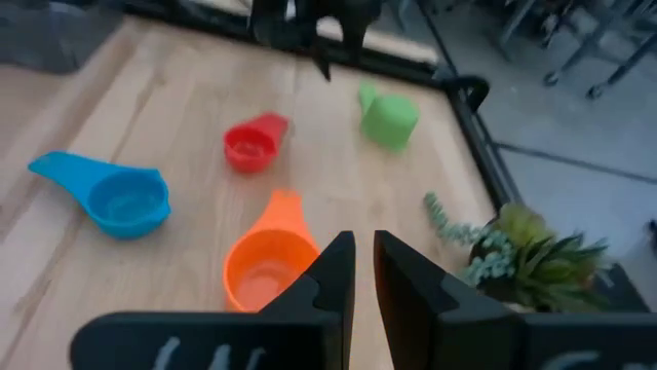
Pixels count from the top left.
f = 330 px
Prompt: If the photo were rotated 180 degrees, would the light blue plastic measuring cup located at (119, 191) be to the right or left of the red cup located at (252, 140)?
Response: Right

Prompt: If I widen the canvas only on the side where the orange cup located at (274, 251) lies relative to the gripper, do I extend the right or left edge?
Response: Left

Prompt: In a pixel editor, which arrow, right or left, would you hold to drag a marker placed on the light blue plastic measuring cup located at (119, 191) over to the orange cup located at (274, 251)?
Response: Right

